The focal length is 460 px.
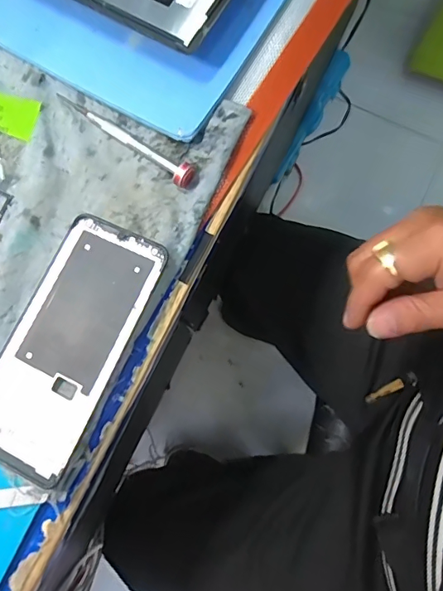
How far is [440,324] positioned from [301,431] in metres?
0.837

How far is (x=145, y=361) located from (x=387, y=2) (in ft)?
4.493

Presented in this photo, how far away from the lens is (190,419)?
109.2 centimetres

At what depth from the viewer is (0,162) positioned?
1.072 ft

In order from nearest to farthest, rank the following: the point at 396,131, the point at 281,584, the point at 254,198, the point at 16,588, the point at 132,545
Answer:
the point at 16,588
the point at 281,584
the point at 132,545
the point at 254,198
the point at 396,131

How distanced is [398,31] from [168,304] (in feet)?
4.072

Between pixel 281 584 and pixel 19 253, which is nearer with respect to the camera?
pixel 19 253

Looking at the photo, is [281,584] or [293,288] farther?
[293,288]

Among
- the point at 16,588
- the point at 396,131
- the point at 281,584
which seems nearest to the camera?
the point at 16,588

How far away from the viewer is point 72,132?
0.325 meters

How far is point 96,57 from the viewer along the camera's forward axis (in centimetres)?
32.8

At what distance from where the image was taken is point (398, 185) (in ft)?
4.211

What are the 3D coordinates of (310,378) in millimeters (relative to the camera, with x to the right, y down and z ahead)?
(109, 98, 608)

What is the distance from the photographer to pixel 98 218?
31.6cm

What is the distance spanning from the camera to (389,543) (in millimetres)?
417

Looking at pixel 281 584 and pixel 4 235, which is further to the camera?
pixel 281 584

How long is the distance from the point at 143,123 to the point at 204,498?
0.431 metres

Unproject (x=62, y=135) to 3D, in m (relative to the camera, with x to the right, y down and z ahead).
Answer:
(-0.118, -0.119, 0.325)

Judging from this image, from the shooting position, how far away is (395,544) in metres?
0.412

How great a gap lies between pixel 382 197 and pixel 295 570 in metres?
1.050

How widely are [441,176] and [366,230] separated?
24.4cm

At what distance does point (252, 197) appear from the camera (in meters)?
0.658

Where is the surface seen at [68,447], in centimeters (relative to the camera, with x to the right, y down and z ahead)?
(-9.4, 8.9, 29.3)
